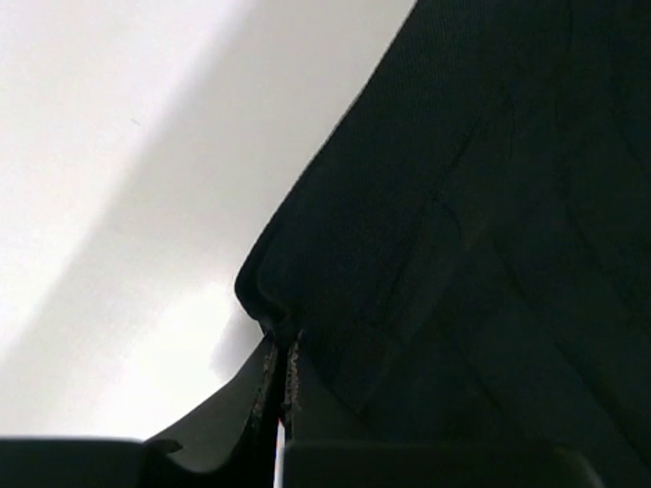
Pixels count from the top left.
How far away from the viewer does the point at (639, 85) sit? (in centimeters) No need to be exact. Roughly 33 cm.
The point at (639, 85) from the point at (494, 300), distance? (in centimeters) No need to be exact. Roughly 15 cm.
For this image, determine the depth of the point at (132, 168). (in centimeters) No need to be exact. Roughly 33 cm.
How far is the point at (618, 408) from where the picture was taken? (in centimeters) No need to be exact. Roughly 32 cm.
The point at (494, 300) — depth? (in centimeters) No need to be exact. Roughly 31 cm.
